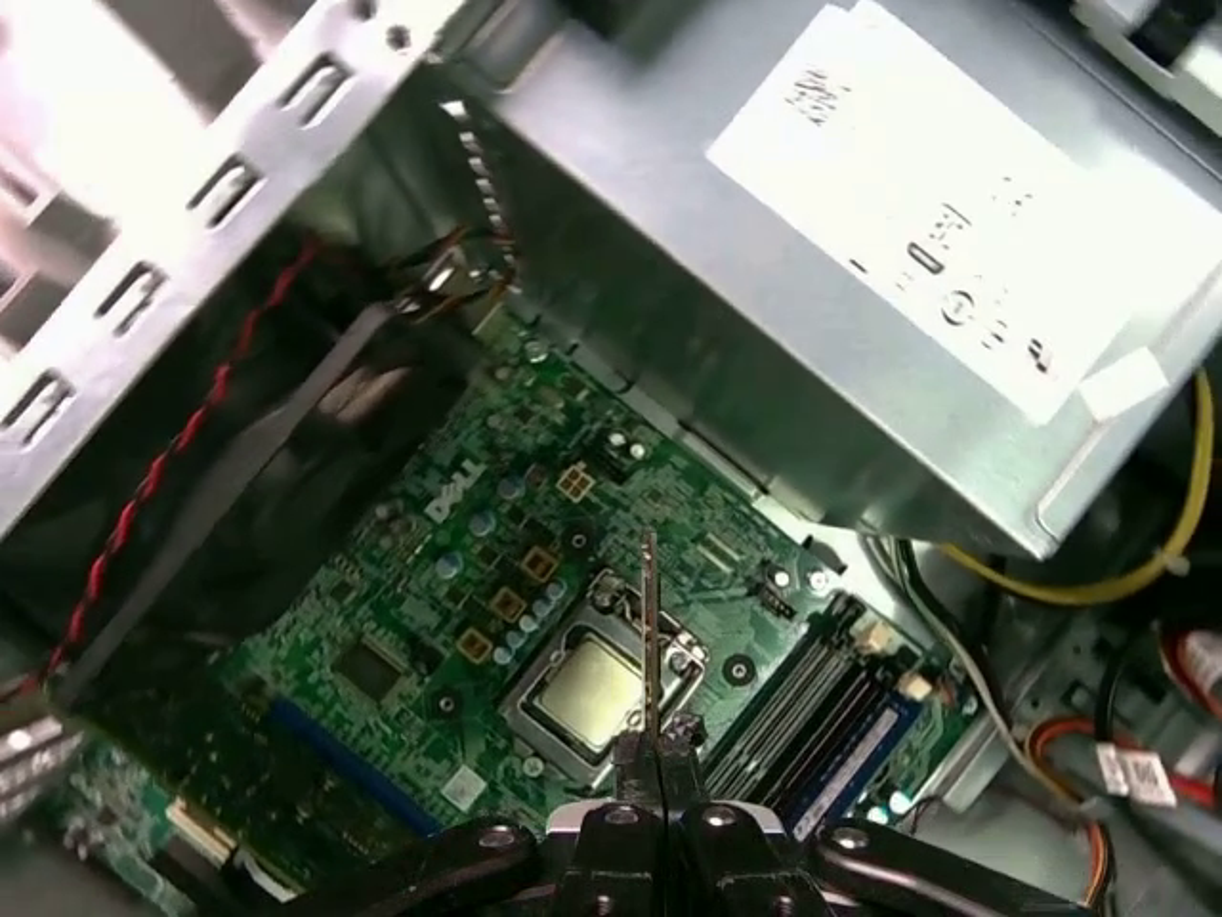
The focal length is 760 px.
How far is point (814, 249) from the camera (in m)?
0.136
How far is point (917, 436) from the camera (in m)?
0.136
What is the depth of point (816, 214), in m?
0.136
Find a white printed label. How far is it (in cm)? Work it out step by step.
Pixel: (871, 144)
Opposite edges: (776, 68), (1113, 338)
Size in pixels = √((1113 - 776)² + (338 - 68)²) = 432 px
True size ≈ 7.9 cm
Distance = focal length · true size / size in pixels = 760 · 7.9 / 432 = 13.9 cm
